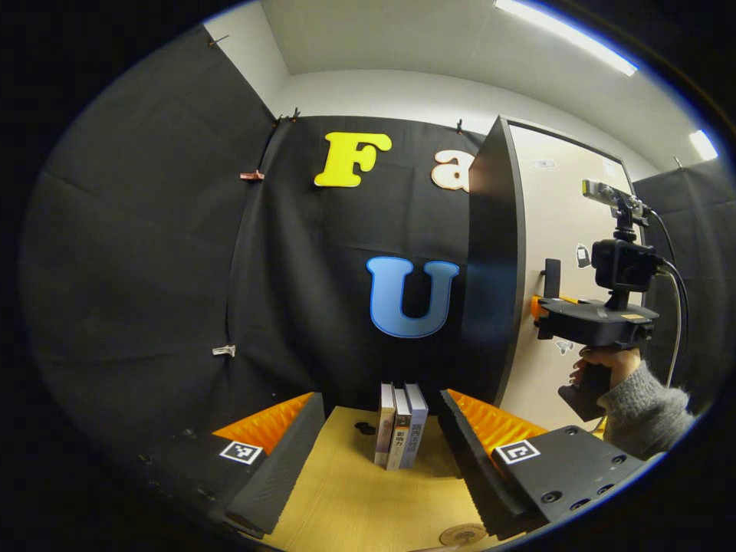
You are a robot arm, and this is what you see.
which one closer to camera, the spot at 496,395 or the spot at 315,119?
The spot at 496,395 is in front.
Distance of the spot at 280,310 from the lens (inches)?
About 32.8 inches.
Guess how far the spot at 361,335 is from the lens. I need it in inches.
The spot at 361,335 sits about 32.4 inches away.
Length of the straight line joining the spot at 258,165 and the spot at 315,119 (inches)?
Roughly 14.2 inches.
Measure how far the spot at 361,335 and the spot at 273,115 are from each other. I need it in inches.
Just about 43.0 inches.
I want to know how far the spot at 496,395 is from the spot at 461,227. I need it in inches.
About 26.8 inches apart.
